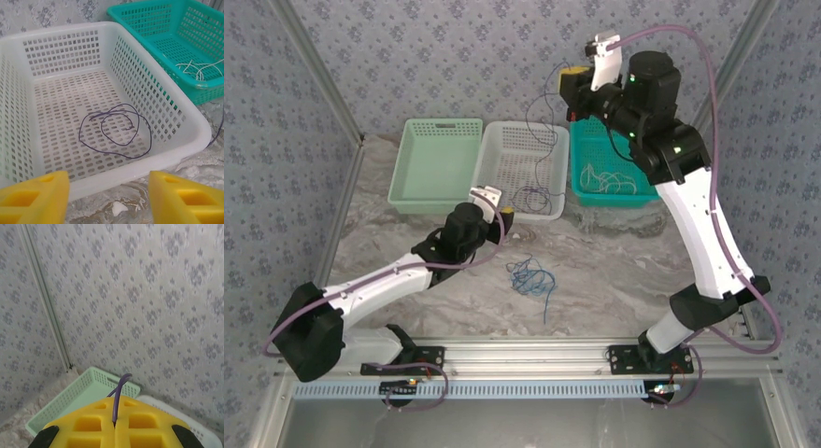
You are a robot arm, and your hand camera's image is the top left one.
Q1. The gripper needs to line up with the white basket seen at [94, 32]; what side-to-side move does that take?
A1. Roughly 3.2cm to the left for the white basket seen at [94, 32].

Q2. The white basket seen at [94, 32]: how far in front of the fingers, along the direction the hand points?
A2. Still 38.2cm.

